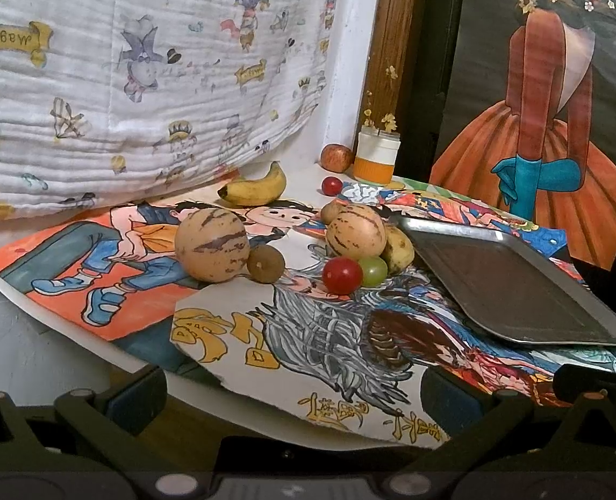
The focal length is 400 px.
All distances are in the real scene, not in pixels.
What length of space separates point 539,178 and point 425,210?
56.7cm

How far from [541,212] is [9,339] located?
3.683ft

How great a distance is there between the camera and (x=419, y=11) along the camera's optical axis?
0.82 meters

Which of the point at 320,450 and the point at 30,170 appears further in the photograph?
the point at 30,170

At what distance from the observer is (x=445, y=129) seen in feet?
3.22

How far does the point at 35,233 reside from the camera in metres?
0.26

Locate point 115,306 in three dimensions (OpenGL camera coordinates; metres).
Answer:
(-0.114, -0.033, -0.217)

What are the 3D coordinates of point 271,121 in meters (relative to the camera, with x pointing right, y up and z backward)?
(-0.052, 0.189, -0.563)

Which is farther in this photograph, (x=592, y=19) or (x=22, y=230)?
(x=592, y=19)

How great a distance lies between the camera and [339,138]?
2.851 ft

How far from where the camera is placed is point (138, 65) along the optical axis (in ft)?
0.94

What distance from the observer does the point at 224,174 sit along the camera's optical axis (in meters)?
0.50

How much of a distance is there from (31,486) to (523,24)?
1.17 meters

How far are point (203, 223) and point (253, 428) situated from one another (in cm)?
14.2

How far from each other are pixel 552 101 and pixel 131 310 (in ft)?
3.50

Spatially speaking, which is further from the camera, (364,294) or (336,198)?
(336,198)

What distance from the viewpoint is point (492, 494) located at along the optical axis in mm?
50

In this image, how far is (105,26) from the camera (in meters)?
0.24

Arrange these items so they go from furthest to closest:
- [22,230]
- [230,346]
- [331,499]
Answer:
[22,230] → [230,346] → [331,499]

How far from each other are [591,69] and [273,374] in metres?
1.11

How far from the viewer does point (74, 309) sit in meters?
0.20

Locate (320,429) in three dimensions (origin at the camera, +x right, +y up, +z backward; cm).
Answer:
(0.6, -7.6, -15.7)

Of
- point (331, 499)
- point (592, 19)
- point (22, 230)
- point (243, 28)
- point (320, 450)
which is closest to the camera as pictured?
point (331, 499)
